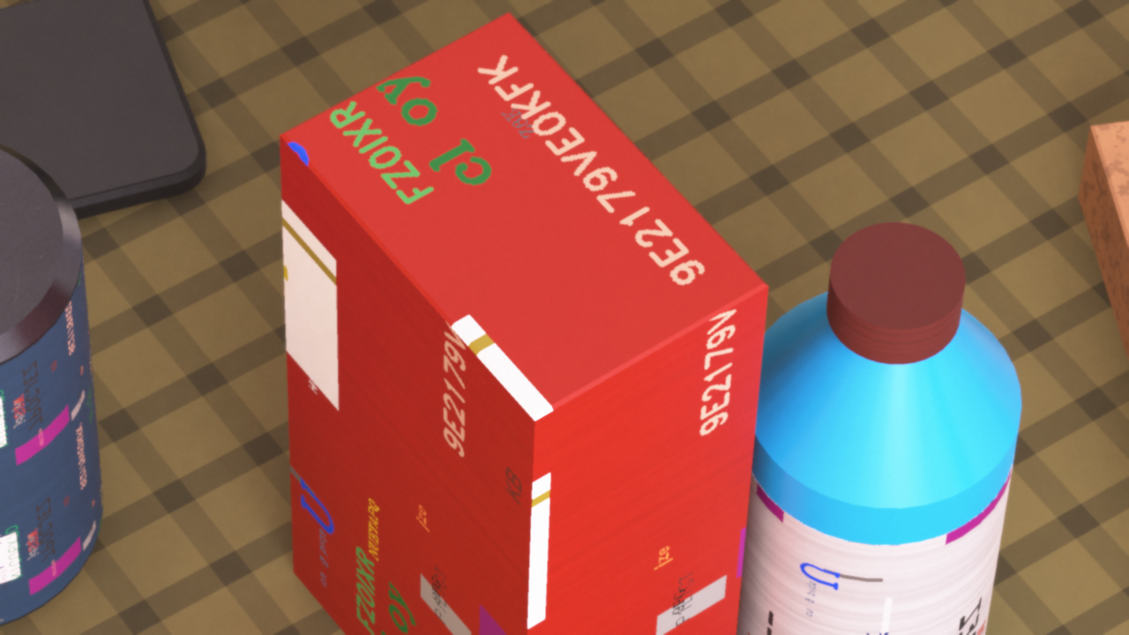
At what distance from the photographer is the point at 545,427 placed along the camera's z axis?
1.06m

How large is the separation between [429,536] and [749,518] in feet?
0.25

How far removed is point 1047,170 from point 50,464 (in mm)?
291

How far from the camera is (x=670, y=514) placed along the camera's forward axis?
112.3 centimetres

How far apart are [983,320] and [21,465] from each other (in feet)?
0.86

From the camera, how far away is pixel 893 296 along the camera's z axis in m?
1.11

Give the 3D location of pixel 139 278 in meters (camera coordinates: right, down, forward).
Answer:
(-0.109, -0.010, 1.291)

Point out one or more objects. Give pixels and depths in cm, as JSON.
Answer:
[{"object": "box", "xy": [510, 362], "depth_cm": 106.4}]

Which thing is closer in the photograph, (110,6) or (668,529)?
(668,529)

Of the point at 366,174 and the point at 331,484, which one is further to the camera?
the point at 331,484

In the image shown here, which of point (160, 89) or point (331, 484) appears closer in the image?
point (331, 484)

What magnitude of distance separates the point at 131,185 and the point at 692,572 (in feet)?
0.74

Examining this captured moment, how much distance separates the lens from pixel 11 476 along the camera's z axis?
1176 mm

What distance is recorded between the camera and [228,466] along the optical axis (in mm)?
1255

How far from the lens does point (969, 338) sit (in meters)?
1.13

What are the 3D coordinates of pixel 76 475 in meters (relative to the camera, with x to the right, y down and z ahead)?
(-0.116, 0.038, 1.201)

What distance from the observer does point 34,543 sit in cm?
120.2

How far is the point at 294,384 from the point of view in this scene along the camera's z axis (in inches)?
46.07
